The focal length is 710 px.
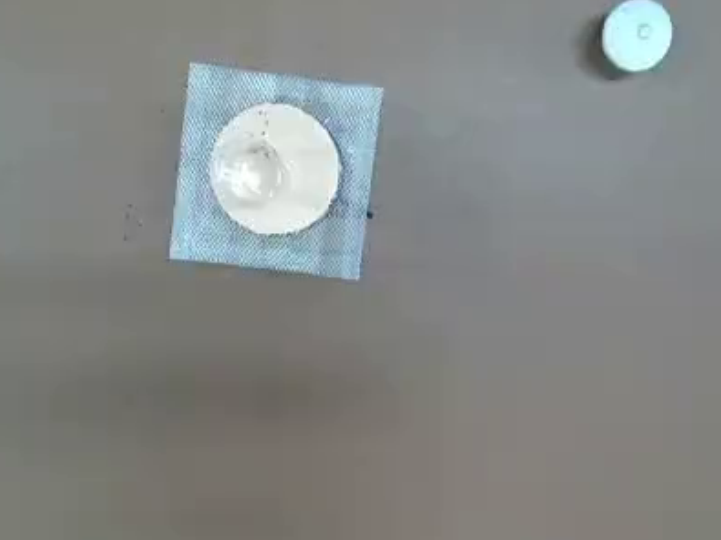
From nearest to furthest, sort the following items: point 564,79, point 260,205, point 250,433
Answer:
1. point 260,205
2. point 564,79
3. point 250,433

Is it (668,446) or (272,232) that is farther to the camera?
(668,446)

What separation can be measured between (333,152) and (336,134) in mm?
12

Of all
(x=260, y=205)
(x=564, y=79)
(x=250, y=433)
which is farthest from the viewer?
(x=250, y=433)

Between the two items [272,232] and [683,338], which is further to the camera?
[683,338]

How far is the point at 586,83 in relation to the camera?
57.1 centimetres

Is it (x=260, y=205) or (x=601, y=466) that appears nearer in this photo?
(x=260, y=205)

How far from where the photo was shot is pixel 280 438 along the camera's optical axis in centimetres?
61.4

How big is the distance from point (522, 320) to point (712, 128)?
8.53 inches

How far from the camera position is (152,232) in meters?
0.599

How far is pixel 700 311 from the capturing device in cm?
58.6

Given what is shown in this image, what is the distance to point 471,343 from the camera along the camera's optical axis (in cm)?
59.8

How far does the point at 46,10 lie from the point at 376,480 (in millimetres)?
478

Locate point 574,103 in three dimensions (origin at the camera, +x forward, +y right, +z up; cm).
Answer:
(57.3, 17.2, 13.4)

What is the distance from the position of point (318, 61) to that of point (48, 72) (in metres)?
0.221

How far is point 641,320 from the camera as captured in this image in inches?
23.21

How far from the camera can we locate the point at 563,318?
59.2 cm

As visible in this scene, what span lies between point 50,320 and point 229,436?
184mm

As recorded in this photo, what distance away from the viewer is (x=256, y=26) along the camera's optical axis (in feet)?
1.895

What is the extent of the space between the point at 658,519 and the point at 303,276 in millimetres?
378

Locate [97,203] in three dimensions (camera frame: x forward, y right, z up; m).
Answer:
(0.598, -0.220, 0.055)

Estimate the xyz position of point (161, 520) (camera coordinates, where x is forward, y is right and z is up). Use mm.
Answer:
(626, -179, -226)

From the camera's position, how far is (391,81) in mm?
578
